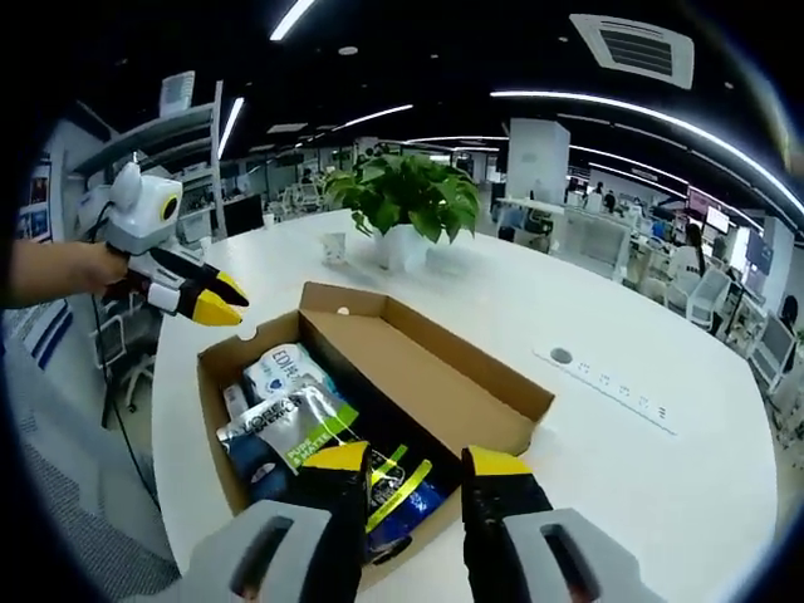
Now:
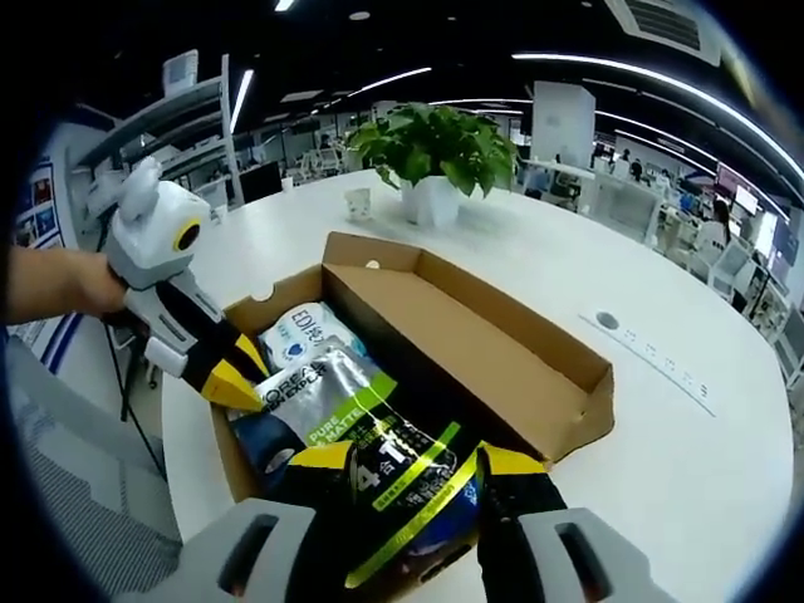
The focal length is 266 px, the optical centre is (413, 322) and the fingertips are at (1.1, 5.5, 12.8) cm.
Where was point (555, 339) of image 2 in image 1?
[503, 376]
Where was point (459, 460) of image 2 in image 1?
[406, 474]
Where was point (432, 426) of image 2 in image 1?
[385, 447]
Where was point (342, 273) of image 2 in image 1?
[315, 319]
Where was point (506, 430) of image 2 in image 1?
[443, 450]
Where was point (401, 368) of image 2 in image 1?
[362, 401]
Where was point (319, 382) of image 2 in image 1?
[296, 411]
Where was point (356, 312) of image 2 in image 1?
[326, 352]
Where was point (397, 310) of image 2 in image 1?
[360, 354]
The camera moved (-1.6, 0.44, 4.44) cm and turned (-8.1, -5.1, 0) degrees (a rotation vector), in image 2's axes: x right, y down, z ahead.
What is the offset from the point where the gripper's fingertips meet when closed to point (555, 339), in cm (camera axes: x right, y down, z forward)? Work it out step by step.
In image 1: (503, 376)
Lens distortion: too large to triangulate
Estimated depth ≈ 25.3 cm
Right of the camera ≈ 15.0 cm
Down from the camera ≈ 1.9 cm
Offset = (right, down, depth) - fingertips = (15.0, 1.9, 25.3) - (1.1, 5.5, 12.8) = (13.9, -3.6, 12.5) cm
Would the fingertips close on that exact spot? no
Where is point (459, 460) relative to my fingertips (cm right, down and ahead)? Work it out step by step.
In image 1: (406, 474)
Lens distortion: too large to triangulate
Estimated depth ≈ 13.7 cm
Right of the camera ≈ 2.6 cm
Down from the camera ≈ 8.0 cm
Offset = (right, down, depth) - fingertips = (2.6, 8.0, 13.7) - (1.1, 5.5, 12.8) = (1.5, 2.5, 0.9) cm
Would the fingertips close on that exact spot? no
